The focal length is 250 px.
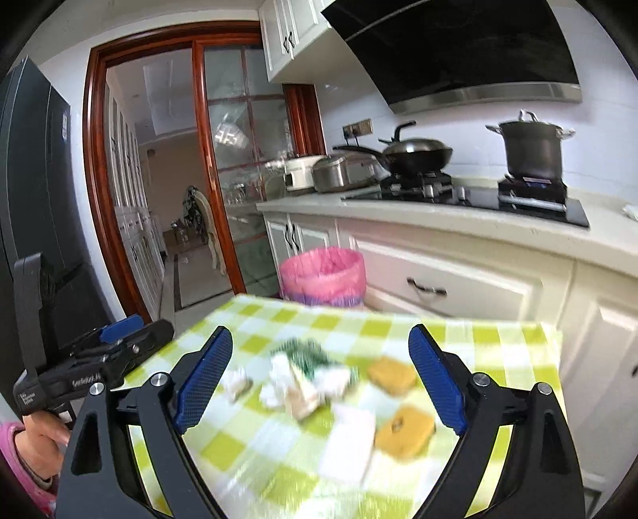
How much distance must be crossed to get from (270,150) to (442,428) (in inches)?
69.22

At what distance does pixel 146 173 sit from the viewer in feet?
13.403

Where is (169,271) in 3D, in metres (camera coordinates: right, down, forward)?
(-2.307, 0.112, 3.267)

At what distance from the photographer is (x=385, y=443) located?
220 mm

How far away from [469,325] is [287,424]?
14.82 inches

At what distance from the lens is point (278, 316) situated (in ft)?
1.912

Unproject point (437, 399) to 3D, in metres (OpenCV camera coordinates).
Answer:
(0.046, 0.053, 0.079)

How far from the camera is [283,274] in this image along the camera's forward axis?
25.13 inches

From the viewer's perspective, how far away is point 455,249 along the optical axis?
49.9 centimetres

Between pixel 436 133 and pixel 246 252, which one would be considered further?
pixel 246 252

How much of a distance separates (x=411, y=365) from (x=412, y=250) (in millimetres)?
366

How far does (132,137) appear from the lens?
2.309 m

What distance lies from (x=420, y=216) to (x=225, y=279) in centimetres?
245.4

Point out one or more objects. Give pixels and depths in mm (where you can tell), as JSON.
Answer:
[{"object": "pink bag", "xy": [323, 272]}, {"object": "counter", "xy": [439, 224], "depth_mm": 490}, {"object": "wok", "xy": [415, 153], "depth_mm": 697}, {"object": "dark fridge", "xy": [32, 180]}, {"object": "pot", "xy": [532, 149]}, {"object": "glass sliding door", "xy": [239, 180]}]

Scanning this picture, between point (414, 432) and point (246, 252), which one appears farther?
point (246, 252)

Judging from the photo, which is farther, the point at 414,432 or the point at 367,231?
the point at 367,231

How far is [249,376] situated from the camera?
0.399 metres

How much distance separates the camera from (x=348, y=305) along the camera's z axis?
61.1 cm
